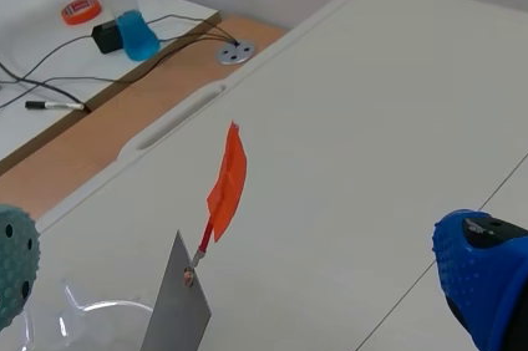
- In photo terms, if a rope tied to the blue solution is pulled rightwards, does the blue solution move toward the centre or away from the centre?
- Toward the centre.
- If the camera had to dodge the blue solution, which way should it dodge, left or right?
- Right.
